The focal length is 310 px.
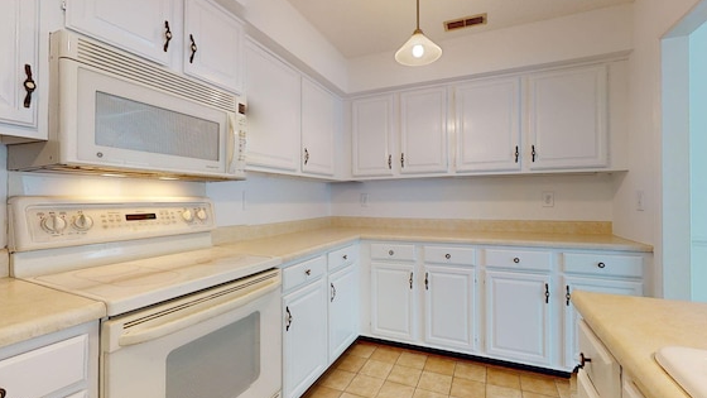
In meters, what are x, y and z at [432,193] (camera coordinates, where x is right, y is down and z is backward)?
(0.75, -0.05, -2.82)

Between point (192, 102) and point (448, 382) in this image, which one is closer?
point (192, 102)

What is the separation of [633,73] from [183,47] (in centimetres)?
267

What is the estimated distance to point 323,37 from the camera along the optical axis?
2432 mm

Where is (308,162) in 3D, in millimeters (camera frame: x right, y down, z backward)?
(-333, -281, -2380)

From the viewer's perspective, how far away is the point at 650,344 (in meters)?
0.61

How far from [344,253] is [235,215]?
0.78 meters

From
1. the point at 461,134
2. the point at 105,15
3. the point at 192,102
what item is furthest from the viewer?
the point at 461,134

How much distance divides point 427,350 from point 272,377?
1350 millimetres

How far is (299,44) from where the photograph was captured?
6.98 feet

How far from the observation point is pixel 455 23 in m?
2.22

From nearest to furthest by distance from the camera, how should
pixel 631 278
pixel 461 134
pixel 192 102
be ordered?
pixel 192 102 < pixel 631 278 < pixel 461 134

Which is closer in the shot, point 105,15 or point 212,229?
point 105,15

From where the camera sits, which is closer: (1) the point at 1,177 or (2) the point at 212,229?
(1) the point at 1,177

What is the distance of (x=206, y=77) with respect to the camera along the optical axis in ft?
4.86

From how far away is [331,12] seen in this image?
213cm

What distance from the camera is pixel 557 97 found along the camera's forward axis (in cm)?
217

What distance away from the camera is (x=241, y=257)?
59.4 inches

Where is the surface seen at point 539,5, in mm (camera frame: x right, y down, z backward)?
(1253, -1293, -1981)

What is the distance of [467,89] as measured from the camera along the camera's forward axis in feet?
7.98

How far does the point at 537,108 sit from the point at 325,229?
2058mm

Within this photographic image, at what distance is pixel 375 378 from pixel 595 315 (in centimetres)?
162

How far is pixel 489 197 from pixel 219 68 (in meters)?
2.22
